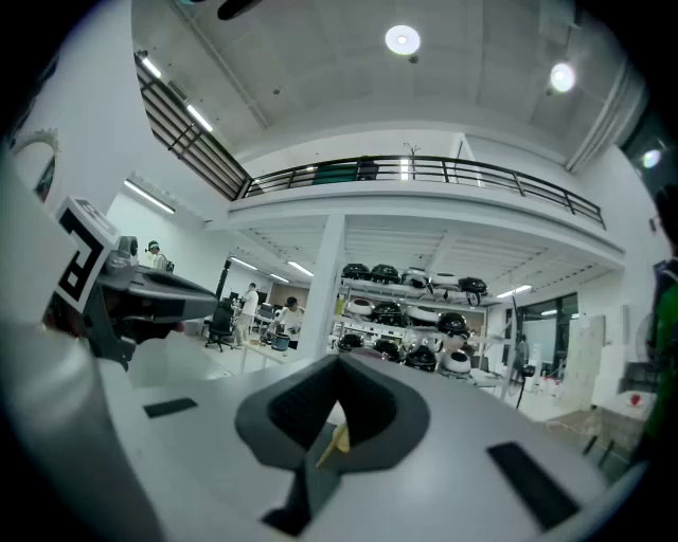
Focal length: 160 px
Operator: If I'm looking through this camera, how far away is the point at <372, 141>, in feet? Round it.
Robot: Roughly 10 ft from the viewpoint.
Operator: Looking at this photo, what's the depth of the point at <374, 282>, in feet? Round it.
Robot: Maybe 5 ft.
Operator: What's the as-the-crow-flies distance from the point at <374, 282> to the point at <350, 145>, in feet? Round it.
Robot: approx 12 ft
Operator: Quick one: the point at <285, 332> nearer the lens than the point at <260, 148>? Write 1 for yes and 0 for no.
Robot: 1
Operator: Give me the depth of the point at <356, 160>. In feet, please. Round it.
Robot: Roughly 8 ft.
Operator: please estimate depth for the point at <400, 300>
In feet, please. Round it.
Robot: Looks like 7 ft.
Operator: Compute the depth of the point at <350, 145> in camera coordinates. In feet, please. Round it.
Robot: Estimated at 11 ft.
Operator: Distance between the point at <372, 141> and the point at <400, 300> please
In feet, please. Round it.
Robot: They're about 12 ft apart.
